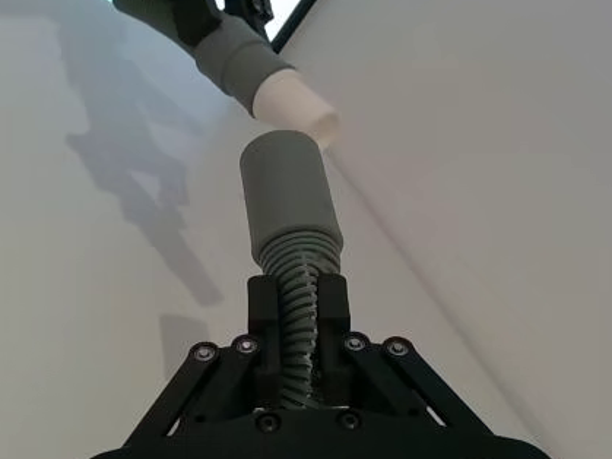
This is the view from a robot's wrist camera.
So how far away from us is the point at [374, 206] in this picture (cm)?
About 84.0 centimeters
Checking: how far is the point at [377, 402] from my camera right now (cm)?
About 14.3 centimeters
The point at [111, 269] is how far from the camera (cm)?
About 35.0 centimeters
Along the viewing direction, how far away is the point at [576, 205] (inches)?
About 24.4 inches
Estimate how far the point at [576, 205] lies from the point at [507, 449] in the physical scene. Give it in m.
About 0.564 meters
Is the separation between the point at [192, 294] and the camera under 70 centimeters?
Yes
